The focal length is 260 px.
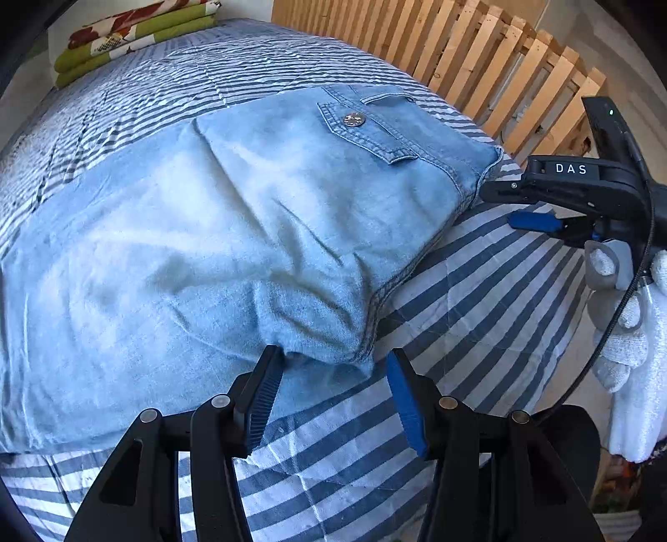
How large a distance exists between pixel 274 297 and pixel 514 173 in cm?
38.8

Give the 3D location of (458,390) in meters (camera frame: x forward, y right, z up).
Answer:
(0.143, 0.082, -0.069)

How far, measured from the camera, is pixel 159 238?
0.490 feet

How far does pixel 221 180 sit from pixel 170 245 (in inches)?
2.41

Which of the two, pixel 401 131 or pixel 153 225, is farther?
pixel 401 131

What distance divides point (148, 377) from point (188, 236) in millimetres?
92

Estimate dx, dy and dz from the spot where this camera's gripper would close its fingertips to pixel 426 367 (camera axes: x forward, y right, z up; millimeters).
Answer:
(16, 58, -16)

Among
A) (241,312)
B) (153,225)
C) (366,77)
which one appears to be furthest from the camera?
(366,77)

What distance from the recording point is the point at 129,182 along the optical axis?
16.8 cm

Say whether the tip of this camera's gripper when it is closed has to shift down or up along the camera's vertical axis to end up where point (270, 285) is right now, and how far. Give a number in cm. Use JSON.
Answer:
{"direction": "up", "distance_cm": 3.4}

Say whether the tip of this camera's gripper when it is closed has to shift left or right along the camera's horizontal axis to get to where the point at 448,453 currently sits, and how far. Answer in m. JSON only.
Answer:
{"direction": "right", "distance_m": 0.030}

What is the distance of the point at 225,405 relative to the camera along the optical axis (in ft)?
0.234

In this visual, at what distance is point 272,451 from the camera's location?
11.2 centimetres

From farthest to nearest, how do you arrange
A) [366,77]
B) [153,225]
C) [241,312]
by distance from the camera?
[366,77], [153,225], [241,312]

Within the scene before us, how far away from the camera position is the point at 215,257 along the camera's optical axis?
0.471 feet

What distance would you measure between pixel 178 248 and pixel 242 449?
0.435ft

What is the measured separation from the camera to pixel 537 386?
6.02 inches

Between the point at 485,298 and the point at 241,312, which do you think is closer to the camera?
the point at 241,312

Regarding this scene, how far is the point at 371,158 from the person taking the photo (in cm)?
18.4

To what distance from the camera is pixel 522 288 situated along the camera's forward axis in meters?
0.191

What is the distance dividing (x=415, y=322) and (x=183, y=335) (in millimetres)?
137

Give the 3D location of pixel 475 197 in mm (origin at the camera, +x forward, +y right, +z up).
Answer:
(197, 129, 77)

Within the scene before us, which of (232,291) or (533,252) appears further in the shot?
(533,252)

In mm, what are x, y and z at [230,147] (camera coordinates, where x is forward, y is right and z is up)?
(181, -83, 112)

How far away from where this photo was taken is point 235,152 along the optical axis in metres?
0.179

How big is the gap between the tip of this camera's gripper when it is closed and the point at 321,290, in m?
0.032

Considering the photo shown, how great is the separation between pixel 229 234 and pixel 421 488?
0.195 m
